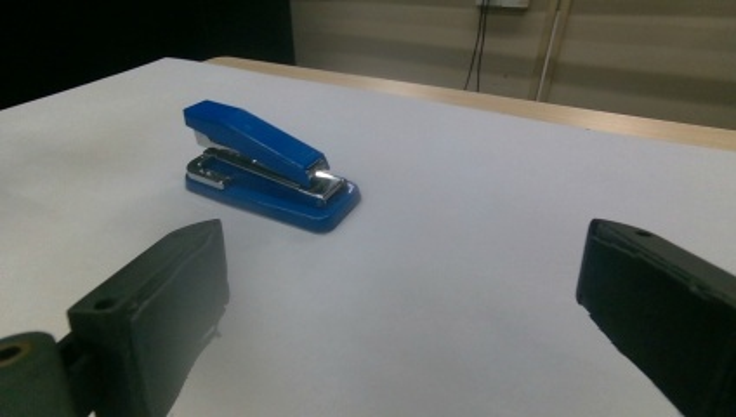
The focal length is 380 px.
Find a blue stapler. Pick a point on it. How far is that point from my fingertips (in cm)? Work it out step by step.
Where the fingertips would meet: pixel (397, 236), depth ~ 11.2 cm
Blue stapler: pixel (259, 169), depth ~ 26.0 cm
Forward = object depth - fingertip depth = 26.0 - 11.2 = 14.8 cm
Right of the fingertips ~ -8.3 cm
Down from the fingertips ~ -3.6 cm
Straight-line distance = sqrt(forward**2 + right**2 + down**2) = sqrt(14.8**2 + (-8.3)**2 + (-3.6)**2) = 17.3 cm
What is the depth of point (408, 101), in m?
0.405
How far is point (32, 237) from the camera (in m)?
0.247
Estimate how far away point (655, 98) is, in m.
1.220
